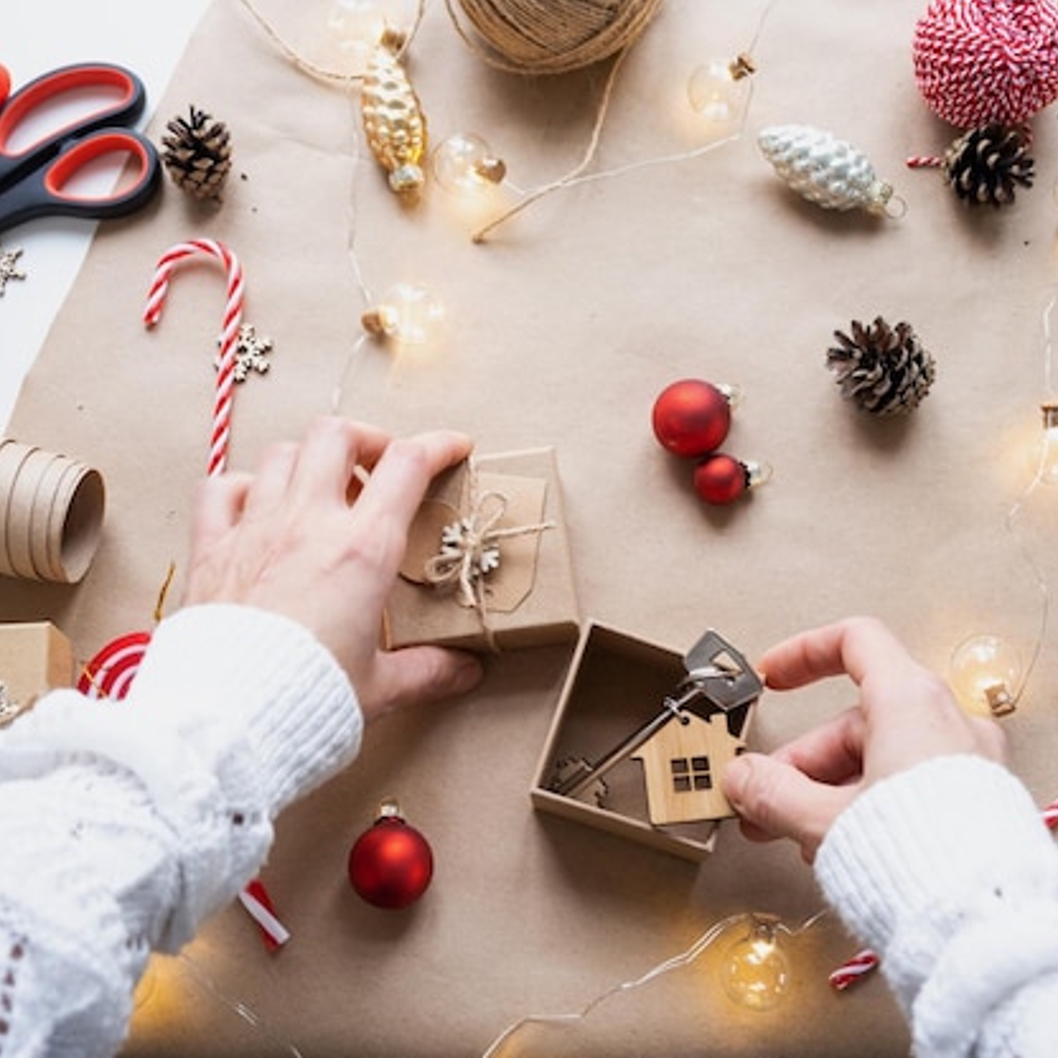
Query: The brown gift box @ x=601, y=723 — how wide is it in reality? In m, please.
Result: It's about 0.087 m across.
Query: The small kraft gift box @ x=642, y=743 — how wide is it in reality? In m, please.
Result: It's about 0.088 m across.
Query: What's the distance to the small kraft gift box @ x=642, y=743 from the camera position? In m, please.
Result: About 0.759 m from the camera.
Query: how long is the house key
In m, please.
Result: Probably 0.087 m.
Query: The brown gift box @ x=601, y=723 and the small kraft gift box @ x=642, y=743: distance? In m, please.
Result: roughly 0.049 m
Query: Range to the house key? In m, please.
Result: That's 0.747 m.
